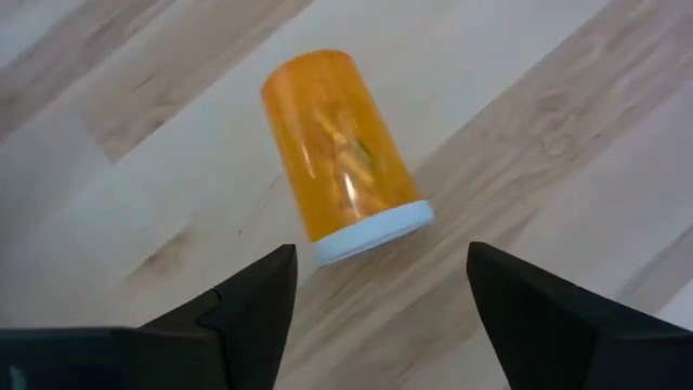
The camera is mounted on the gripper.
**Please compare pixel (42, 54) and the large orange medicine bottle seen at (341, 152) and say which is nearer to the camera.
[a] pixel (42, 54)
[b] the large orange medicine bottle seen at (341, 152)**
b

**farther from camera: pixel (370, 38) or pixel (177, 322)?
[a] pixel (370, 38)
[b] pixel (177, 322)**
a

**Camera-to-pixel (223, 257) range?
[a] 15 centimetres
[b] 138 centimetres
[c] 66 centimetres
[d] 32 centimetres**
a

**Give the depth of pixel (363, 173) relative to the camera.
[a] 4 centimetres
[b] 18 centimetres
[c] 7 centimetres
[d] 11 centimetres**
d

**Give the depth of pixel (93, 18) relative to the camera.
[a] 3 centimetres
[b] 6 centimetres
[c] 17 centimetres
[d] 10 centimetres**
c

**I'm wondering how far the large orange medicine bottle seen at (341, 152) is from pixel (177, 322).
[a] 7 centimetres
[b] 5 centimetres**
a

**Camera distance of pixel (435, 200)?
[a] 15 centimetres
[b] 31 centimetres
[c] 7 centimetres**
a

